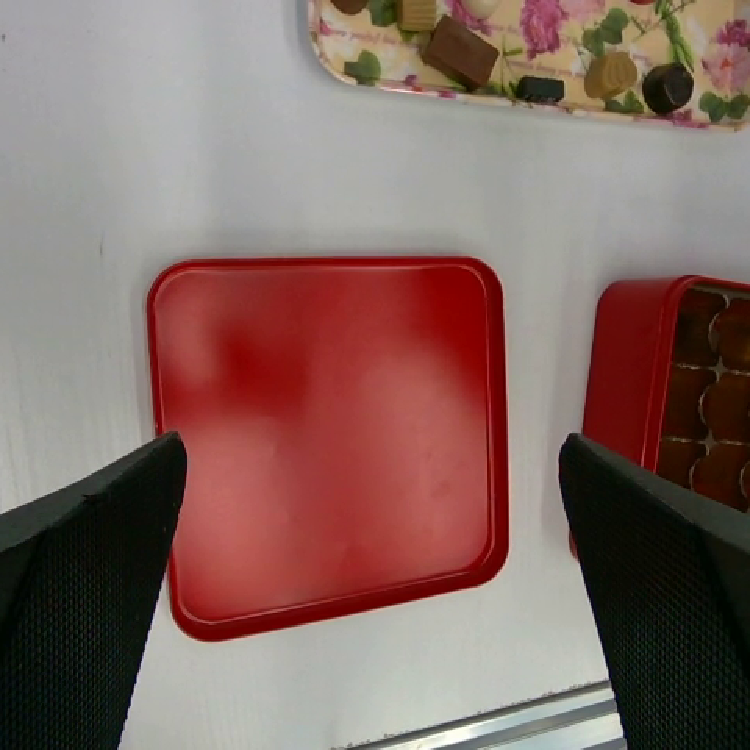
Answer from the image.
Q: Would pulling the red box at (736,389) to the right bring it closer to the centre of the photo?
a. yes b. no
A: b
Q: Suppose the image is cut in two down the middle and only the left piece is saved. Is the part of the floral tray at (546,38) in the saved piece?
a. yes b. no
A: b
